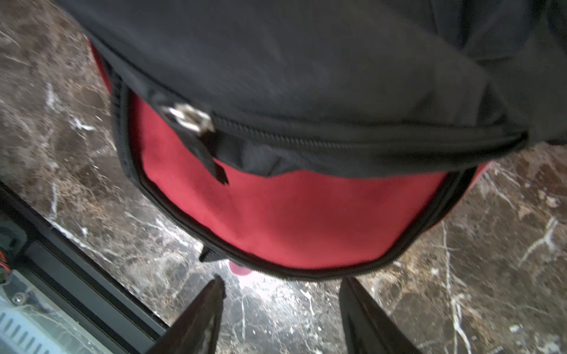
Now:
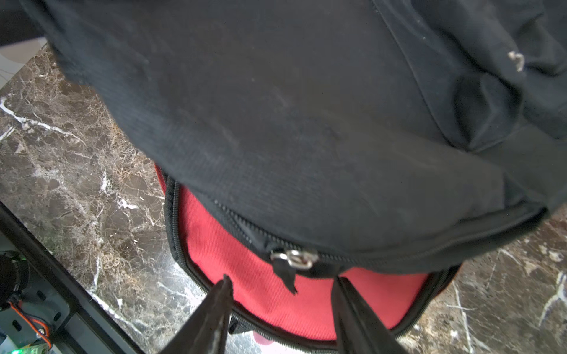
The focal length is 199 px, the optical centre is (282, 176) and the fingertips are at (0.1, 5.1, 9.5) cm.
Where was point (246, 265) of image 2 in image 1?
[215, 188]
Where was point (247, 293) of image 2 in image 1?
[215, 217]
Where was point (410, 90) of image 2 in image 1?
out of view
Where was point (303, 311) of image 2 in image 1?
[279, 238]
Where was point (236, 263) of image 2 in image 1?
[203, 185]
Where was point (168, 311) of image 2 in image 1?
[139, 241]
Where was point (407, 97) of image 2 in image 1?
out of view
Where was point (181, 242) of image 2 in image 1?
[134, 156]
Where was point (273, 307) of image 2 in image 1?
[245, 233]
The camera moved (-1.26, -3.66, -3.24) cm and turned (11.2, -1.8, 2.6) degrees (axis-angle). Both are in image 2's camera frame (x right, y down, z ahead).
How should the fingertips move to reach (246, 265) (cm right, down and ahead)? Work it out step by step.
In image 1: (215, 188)
Lens distortion: small, but non-square pixels can throw off triangulation
Depth ≈ 18.0 cm
Right of the camera ≈ -3.3 cm
Down from the camera ≈ 7.5 cm
Offset = (right, down, depth) - fingertips = (-3.3, 7.5, 18.0) - (0.1, 5.1, 9.5) = (-3.4, 2.4, 8.5) cm
Between the fingers? no
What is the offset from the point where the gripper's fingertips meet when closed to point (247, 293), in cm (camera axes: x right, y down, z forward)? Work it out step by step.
In image 1: (215, 217)
Lens distortion: small, but non-square pixels can throw off triangulation
Depth ≈ 17.3 cm
Right of the camera ≈ -3.0 cm
Down from the camera ≈ 9.6 cm
Offset = (right, down, depth) - fingertips = (-3.0, 9.6, 17.3) - (0.1, 5.1, 9.5) = (-3.1, 4.5, 7.8) cm
Between the fingers? no
